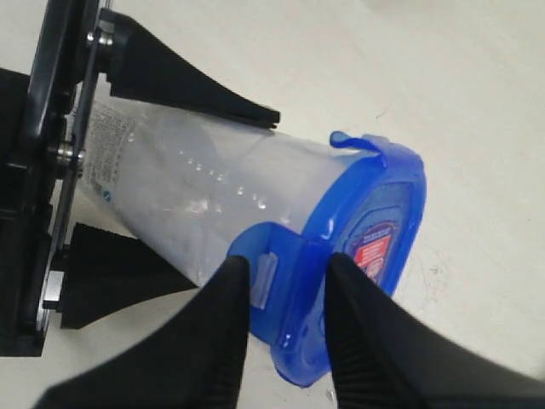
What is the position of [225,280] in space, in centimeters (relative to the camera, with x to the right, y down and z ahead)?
(-1.1, 2.1, 9.8)

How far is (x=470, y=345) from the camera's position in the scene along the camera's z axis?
253mm

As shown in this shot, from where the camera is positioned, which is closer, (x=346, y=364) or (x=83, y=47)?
(x=346, y=364)

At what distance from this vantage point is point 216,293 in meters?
0.09

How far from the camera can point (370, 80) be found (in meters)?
0.28

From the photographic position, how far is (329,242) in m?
0.12

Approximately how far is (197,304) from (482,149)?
0.25 m

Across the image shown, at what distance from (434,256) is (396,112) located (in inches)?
3.79

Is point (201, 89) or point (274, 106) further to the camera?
point (274, 106)

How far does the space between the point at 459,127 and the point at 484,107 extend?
24 mm

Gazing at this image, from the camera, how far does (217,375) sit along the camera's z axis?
67 mm

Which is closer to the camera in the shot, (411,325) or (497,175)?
(411,325)

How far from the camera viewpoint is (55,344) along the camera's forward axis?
237 millimetres

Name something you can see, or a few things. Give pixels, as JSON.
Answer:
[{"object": "printed label", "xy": [106, 153]}]

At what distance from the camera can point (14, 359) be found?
234 mm

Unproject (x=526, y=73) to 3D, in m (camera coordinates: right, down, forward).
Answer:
(0.176, -0.079, 0.292)

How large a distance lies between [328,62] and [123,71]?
6.83 inches

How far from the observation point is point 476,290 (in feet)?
0.85
